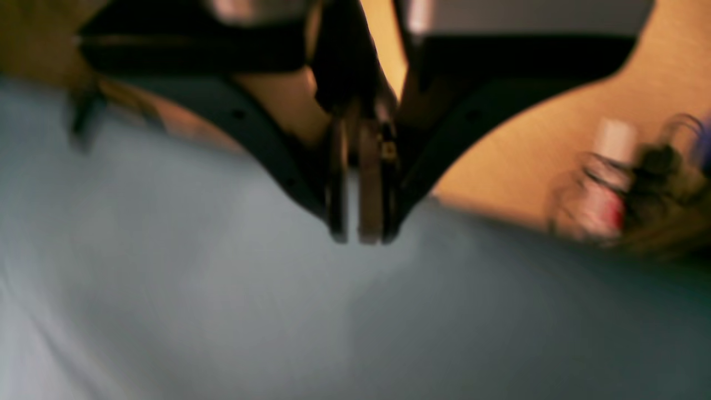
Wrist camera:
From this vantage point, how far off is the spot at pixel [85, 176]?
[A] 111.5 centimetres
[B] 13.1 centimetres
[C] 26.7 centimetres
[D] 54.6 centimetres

C

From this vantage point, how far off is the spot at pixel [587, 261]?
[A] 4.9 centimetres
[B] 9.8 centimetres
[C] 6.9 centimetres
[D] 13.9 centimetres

D

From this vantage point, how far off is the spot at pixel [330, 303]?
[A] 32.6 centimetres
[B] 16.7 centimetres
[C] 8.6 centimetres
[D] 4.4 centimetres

B

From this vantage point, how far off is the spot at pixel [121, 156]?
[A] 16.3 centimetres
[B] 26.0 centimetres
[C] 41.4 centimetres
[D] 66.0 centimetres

B

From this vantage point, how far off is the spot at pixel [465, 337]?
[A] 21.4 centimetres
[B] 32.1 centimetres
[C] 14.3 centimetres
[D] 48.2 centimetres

C

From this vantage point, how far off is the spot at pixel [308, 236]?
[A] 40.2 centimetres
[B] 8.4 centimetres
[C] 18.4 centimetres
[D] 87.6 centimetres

C

